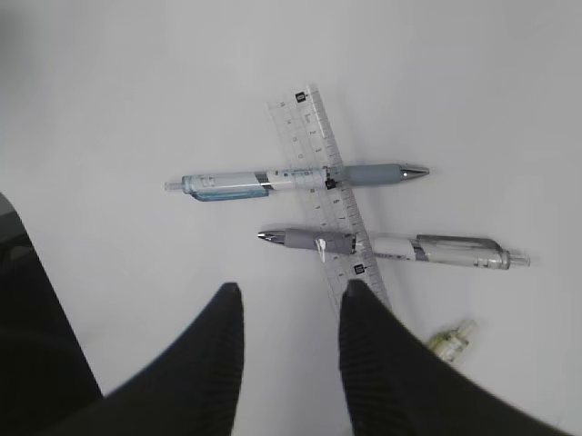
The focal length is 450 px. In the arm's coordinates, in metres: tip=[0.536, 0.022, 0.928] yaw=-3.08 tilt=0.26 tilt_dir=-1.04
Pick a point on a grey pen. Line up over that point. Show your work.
Grey pen: pixel (400, 247)
Going straight down, the gripper lands at: (312, 199)
Error right in the picture ≈ 0.050 m
Error up in the picture ≈ -0.027 m
Picture right, in the arm's axes = (cos(yaw), sin(yaw)) = (cos(-3.08), sin(-3.08)) = (-0.998, -0.062)
Picture up, in the arm's axes = (-sin(yaw), cos(yaw)) = (0.062, -0.998)
Move = error right × picture right + error up × picture up = 0.050 × (-0.998, -0.062) + (-0.027) × (0.062, -0.998) = (-0.052, 0.024) m
Target = tip + move = (0.536, 0.022) + (-0.052, 0.024) = (0.484, 0.046) m
Distance to move = √((-0.052)² + 0.024²) = 0.057 m
Lined up already (within 0.02 m)? 0.057 ≥ 0.02, so no
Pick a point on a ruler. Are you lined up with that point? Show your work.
Ruler: pixel (332, 213)
Going straight down, the gripper lands at: (312, 199)
Error right in the picture ≈ 0.011 m
Error up in the picture ≈ -0.009 m
Picture right, in the arm's axes = (cos(yaw), sin(yaw)) = (cos(-3.08), sin(-3.08)) = (-0.998, -0.062)
Picture up, in the arm's axes = (-sin(yaw), cos(yaw)) = (0.062, -0.998)
Move = error right × picture right + error up × picture up = 0.011 × (-0.998, -0.062) + (-0.009) × (0.062, -0.998) = (-0.012, 0.008) m
Target = tip + move = (0.536, 0.022) + (-0.012, 0.008) = (0.524, 0.030) m
Distance to move = √((-0.012)² + 0.008²) = 0.014 m
Lined up (within 0.02 m)? 0.014 < 0.02, so yes
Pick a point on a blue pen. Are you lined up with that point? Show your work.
Blue pen: pixel (228, 184)
Going straight down, the gripper lands at: (312, 199)
Error right in the picture ≈ -0.048 m
Error up in the picture ≈ 0.008 m
Picture right, in the arm's axes = (cos(yaw), sin(yaw)) = (cos(-3.08), sin(-3.08)) = (-0.998, -0.062)
Picture up, in the arm's axes = (-sin(yaw), cos(yaw)) = (0.062, -0.998)
Move = error right × picture right + error up × picture up = -0.048 × (-0.998, -0.062) + 0.008 × (0.062, -0.998) = (0.048, -0.005) m
Target = tip + move = (0.536, 0.022) + (0.048, -0.005) = (0.584, 0.017) m
Distance to move = √(0.048² + (-0.005)²) = 0.048 m
Lined up (within 0.02 m)? 0.048 ≥ 0.02, so no
